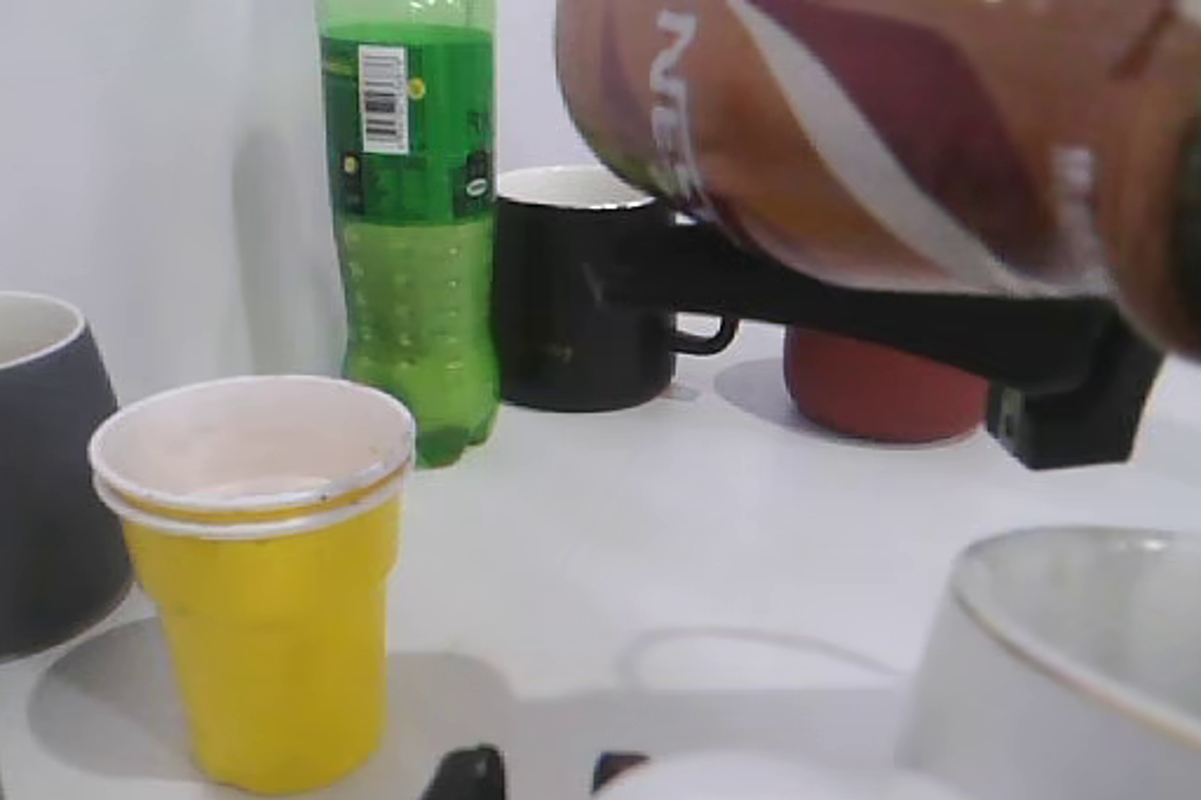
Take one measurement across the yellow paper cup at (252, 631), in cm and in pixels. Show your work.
Physical span ≈ 10.1 cm
Edge pixels: (252, 376), (252, 791)
Span in pixels = 791 - 376 = 415 px
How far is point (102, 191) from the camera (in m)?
0.426
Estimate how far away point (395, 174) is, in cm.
38.8
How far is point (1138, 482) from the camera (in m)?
0.429
